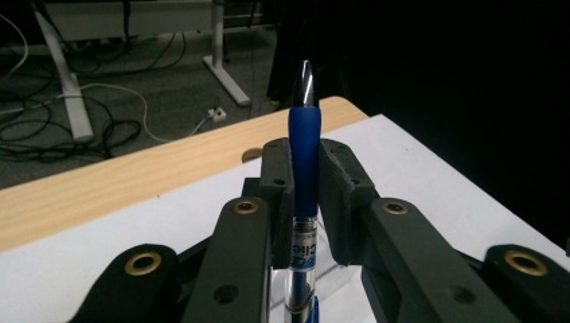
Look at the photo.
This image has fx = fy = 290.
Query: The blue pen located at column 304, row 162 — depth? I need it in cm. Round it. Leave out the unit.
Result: 9
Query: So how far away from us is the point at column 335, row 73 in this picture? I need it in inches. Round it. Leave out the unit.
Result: 53
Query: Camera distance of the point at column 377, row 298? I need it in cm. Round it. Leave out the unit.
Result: 7
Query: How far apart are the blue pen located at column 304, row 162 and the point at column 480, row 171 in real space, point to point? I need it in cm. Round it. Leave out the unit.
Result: 100
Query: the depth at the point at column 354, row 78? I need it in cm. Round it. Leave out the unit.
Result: 131
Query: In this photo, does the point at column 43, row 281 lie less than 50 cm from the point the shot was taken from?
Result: yes
